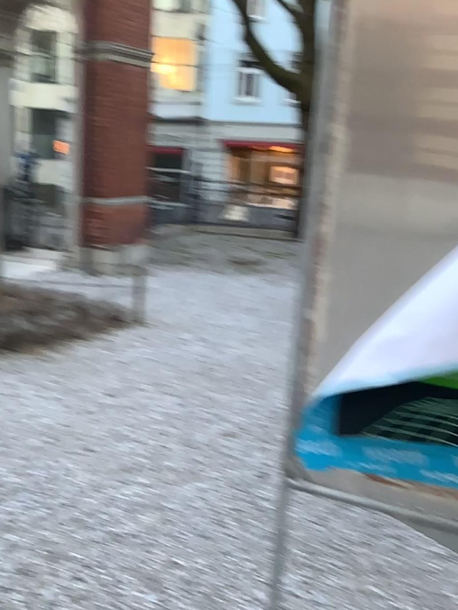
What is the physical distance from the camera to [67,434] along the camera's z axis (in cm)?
466

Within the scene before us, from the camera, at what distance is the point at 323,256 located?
4.87 feet

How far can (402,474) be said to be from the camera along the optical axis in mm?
1485

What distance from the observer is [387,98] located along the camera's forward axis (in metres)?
1.40

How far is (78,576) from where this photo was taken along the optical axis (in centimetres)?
305

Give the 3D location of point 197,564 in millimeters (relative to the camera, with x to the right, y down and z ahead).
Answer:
(-122, 1015, 3229)

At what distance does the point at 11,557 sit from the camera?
10.4 ft

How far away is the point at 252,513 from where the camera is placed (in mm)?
3781

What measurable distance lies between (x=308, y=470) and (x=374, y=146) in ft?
1.92

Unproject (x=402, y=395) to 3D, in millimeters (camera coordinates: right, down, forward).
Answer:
(296, 155, 1455)

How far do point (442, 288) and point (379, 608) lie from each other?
206cm

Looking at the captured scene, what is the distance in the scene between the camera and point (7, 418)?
15.9 ft

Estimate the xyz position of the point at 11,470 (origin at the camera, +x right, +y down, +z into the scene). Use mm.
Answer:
(-1074, 816, 4065)

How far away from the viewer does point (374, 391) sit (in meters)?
1.45
